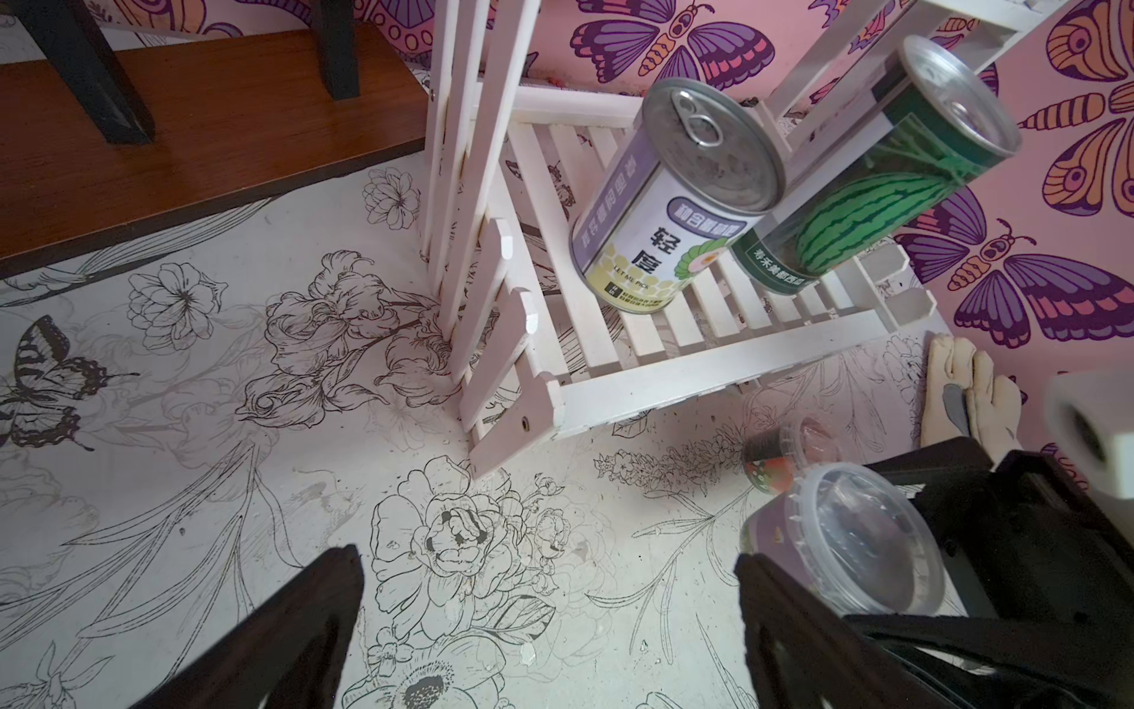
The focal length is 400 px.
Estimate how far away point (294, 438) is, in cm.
26.9
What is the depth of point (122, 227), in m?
0.271
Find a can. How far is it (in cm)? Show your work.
Pixel: (694, 175)
Edges: (620, 148), (719, 255)
Size in the image = √((719 - 620)² + (255 - 148)²) = 146 px
Actual size ≈ 6.4 cm
Distance = focal length × actual size / size in the image = 400 × 6.4 / 146 = 17.5 cm
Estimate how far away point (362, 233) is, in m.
0.340
